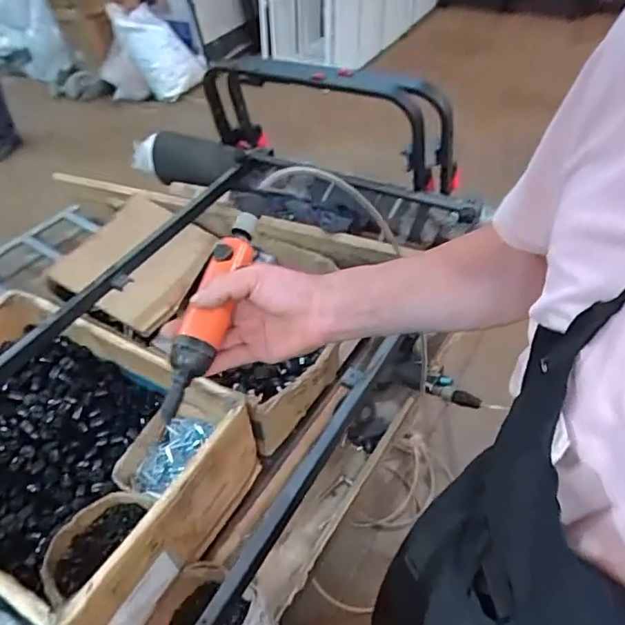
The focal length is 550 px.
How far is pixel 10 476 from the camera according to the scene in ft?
2.800

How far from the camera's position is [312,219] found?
42.93 inches

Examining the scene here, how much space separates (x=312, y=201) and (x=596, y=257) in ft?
2.660

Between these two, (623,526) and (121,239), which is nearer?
(623,526)

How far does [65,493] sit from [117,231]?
0.570 m

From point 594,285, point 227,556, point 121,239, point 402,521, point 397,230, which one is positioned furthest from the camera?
point 402,521

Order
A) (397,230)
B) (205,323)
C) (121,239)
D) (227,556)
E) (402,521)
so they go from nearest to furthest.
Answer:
(205,323)
(227,556)
(397,230)
(121,239)
(402,521)

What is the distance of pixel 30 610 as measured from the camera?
0.597 m

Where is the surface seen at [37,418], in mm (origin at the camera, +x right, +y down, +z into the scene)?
(-453, 174, 911)

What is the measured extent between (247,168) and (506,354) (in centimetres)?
61.9

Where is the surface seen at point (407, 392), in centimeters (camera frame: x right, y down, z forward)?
(17.2, 14.5, 100.5)

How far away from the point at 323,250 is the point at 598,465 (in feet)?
2.478

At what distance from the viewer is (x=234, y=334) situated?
0.548 metres

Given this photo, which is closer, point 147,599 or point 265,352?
point 265,352

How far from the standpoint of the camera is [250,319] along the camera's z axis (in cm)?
54.7

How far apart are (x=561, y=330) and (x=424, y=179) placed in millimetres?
759

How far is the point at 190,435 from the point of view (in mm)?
881

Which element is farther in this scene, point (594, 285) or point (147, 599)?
point (147, 599)

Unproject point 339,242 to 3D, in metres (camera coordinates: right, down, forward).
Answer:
(0.049, -0.130, 1.027)

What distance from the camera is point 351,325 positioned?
0.523m

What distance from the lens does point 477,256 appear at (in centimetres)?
53.4

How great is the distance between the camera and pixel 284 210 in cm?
109.4

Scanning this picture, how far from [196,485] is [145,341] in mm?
366
